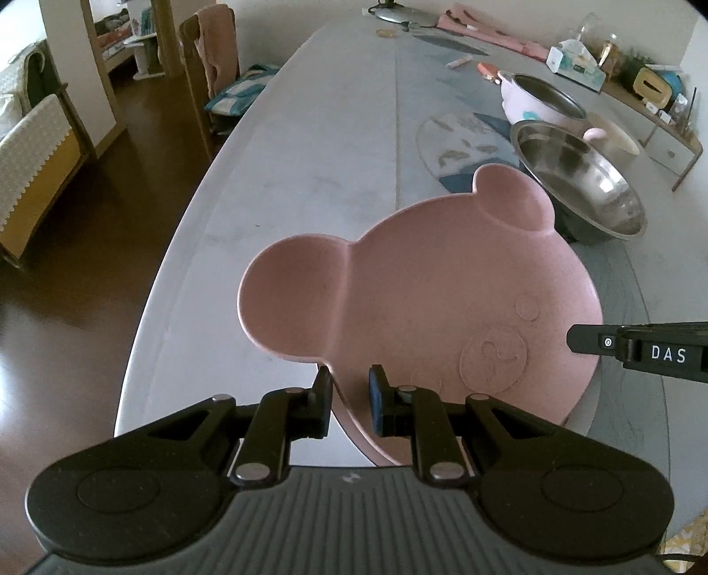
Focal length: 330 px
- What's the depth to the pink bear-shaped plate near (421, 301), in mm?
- About 188 millimetres from the camera.
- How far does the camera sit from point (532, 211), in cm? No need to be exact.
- 21 centimetres, roughly.
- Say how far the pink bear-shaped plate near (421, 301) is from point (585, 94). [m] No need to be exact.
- approx 0.90 metres
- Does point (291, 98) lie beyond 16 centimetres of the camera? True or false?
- true
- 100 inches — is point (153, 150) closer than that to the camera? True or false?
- true
